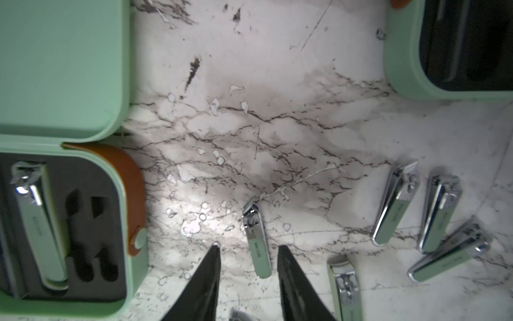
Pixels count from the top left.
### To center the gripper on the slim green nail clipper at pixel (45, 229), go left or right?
Left

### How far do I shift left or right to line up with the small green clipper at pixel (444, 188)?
Right 124 millimeters

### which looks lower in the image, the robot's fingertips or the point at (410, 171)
The robot's fingertips

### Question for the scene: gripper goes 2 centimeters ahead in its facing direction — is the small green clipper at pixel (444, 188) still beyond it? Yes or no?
Yes

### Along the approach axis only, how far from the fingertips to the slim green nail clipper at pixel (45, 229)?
16 millimeters

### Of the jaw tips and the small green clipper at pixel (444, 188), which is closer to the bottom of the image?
The jaw tips

